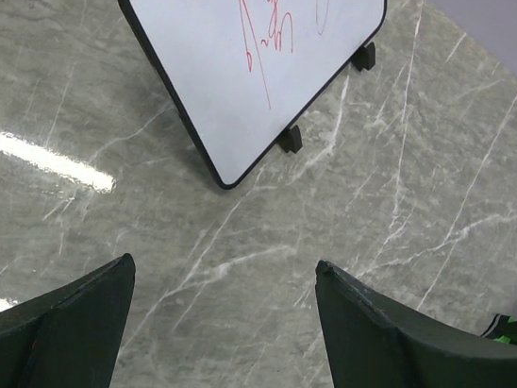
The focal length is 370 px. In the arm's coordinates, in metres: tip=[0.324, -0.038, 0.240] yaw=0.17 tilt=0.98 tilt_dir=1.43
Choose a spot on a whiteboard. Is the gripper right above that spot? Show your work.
Whiteboard: pixel (242, 61)
Where the gripper would land: (135, 247)
Error right in the picture ≈ 0.068 m
Error up in the picture ≈ 0.156 m
Picture right, in the arm's axes = (cos(yaw), sin(yaw)) = (cos(0.17), sin(0.17)) = (0.986, 0.169)
Picture up, in the arm's axes = (-sin(yaw), cos(yaw)) = (-0.169, 0.986)
Move = error right × picture right + error up × picture up = 0.068 × (0.986, 0.169) + 0.156 × (-0.169, 0.986) = (0.041, 0.165) m
New position = tip + move = (0.324, -0.038) + (0.041, 0.165) = (0.365, 0.127) m
Length of the move = √(0.041² + 0.165²) = 0.170 m
Lined up (within 0.02 m)? 0.170 ≥ 0.02, so no
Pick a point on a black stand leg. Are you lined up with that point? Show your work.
Black stand leg: pixel (364, 59)
Where the gripper would land: (135, 247)
Error right in the picture ≈ 0.252 m
Error up in the picture ≈ 0.223 m
Picture right, in the arm's axes = (cos(yaw), sin(yaw)) = (cos(0.17), sin(0.17)) = (0.986, 0.169)
Picture up, in the arm's axes = (-sin(yaw), cos(yaw)) = (-0.169, 0.986)
Move = error right × picture right + error up × picture up = 0.252 × (0.986, 0.169) + 0.223 × (-0.169, 0.986) = (0.211, 0.262) m
New position = tip + move = (0.324, -0.038) + (0.211, 0.262) = (0.535, 0.224) m
Length of the move = √(0.211² + 0.262²) = 0.336 m
Lined up (within 0.02 m)? 0.336 ≥ 0.02, so no
